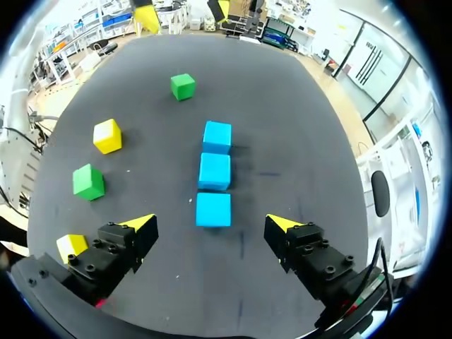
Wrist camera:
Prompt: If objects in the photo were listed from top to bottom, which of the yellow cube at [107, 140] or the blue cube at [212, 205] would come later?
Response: The blue cube.

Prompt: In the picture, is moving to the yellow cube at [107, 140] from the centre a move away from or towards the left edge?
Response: Towards.

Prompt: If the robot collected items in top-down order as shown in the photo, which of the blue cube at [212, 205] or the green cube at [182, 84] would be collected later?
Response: The blue cube.

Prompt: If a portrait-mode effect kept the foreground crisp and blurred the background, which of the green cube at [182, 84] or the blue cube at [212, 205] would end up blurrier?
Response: The green cube.

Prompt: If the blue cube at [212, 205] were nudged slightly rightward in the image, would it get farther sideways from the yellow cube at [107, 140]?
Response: Yes.

